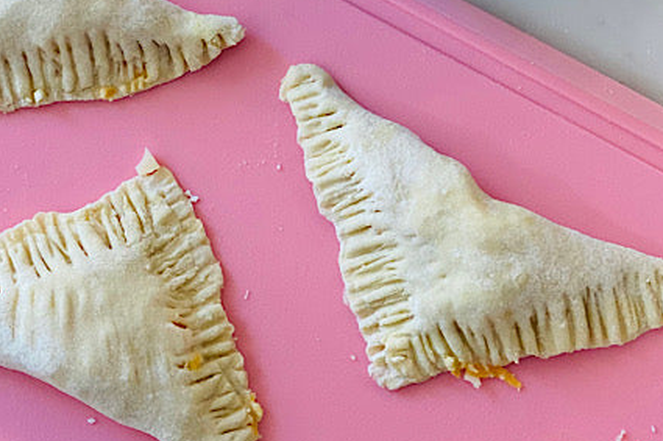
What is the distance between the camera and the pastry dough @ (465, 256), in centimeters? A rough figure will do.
55
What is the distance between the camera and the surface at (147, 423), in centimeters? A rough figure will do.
56
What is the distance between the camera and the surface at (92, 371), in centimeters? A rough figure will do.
55
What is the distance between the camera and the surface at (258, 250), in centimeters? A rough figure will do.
57
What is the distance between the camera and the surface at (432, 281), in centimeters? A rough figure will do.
55
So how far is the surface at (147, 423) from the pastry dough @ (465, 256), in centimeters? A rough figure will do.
10
